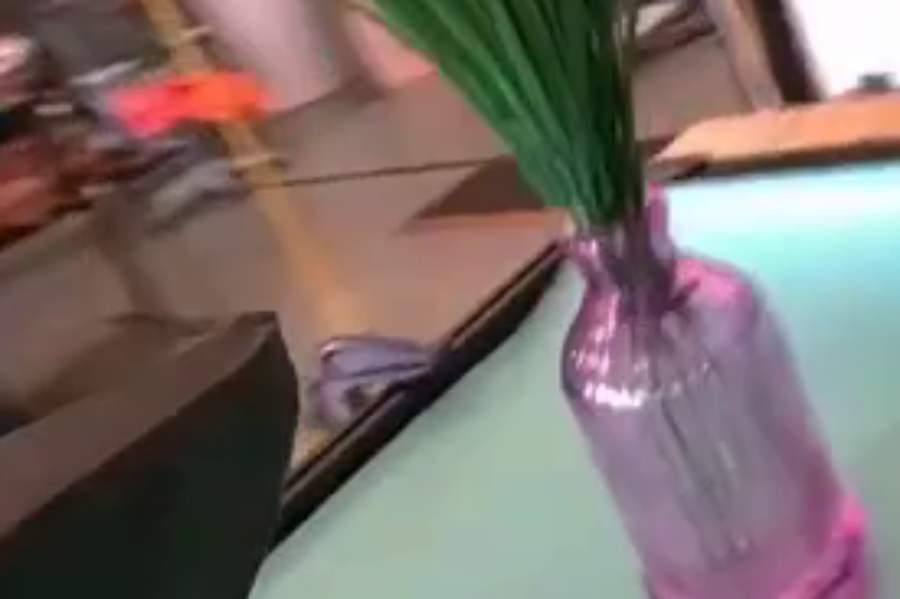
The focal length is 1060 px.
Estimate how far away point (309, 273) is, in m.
3.44
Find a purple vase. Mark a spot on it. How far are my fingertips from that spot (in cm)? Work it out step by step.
Where the fingertips would meet: at (703, 362), depth ≈ 11.0 cm
Purple vase: at (715, 446), depth ≈ 27.8 cm
Ahead = object depth − fingertip depth = 27.8 − 11.0 = 16.8 cm
Right of the fingertips ≈ 1.9 cm
Down from the fingertips ≈ 5.2 cm
Total distance = √(ahead² + right² + down²) = √(16.8² + 1.9² + 5.2²) = 17.7 cm
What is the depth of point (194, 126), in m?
4.52
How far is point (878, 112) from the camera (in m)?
0.60
